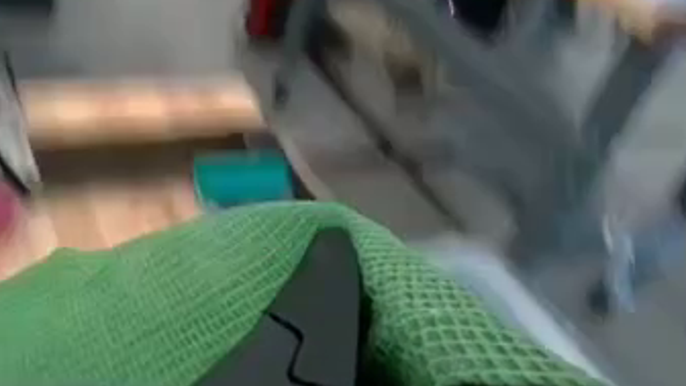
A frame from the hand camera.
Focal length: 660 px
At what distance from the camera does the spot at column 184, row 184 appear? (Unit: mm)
751
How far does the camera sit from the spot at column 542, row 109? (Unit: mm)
1373
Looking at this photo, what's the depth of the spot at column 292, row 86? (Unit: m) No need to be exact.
2.55
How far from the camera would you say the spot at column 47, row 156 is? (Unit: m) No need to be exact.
0.70
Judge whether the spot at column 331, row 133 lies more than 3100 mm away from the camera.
no
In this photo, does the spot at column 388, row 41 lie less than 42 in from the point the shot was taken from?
no
